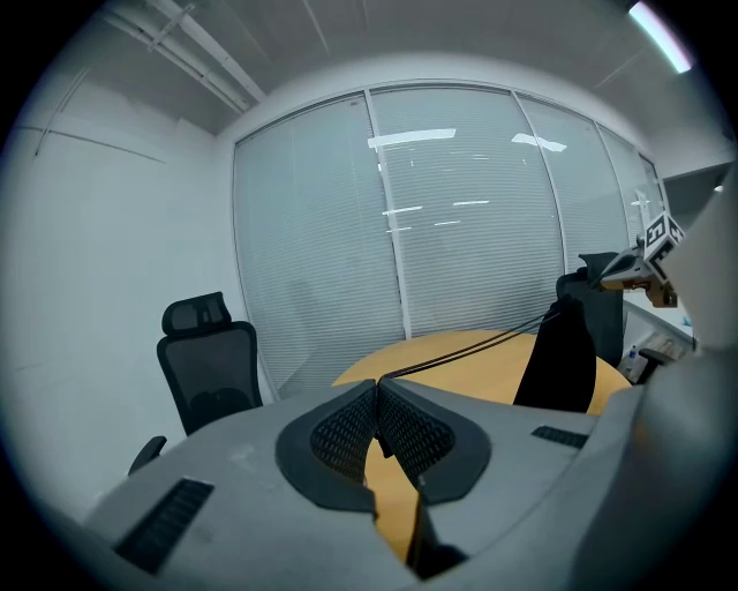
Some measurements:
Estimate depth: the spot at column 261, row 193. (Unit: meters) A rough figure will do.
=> Its depth is about 0.93 meters.
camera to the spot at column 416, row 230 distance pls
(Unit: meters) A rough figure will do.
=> Around 0.86 meters.
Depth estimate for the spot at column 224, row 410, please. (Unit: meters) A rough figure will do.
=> I'd say 0.54 meters.
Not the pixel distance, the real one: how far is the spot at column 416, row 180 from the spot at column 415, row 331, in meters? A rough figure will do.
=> Close to 0.82 meters.
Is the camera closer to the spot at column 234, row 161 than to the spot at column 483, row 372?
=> nope
